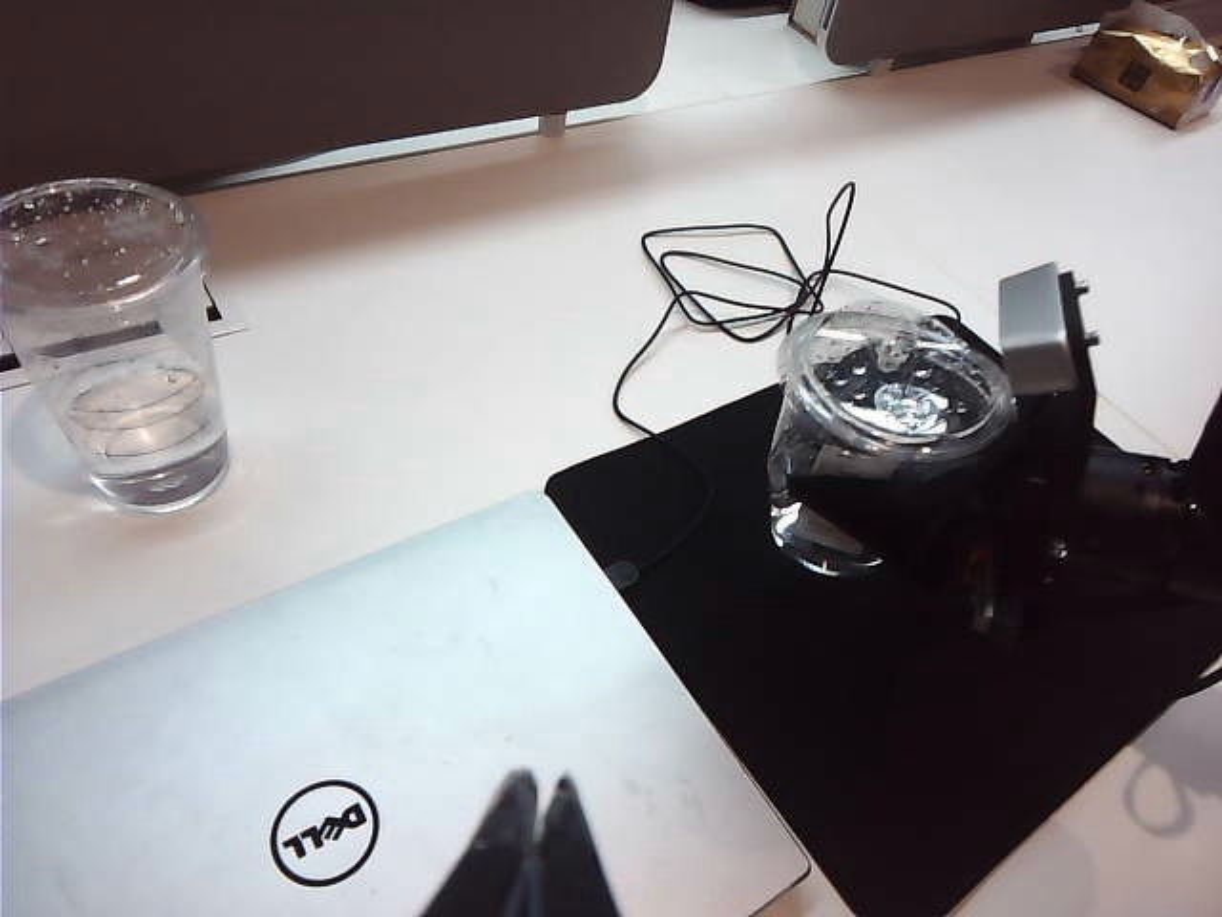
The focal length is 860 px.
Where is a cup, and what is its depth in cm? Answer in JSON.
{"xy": [104, 297], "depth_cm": 34.7}
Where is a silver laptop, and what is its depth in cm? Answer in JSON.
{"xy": [302, 753], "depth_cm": 36.2}
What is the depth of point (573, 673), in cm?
40.4
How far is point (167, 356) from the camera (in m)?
0.38
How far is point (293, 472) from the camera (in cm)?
48.1
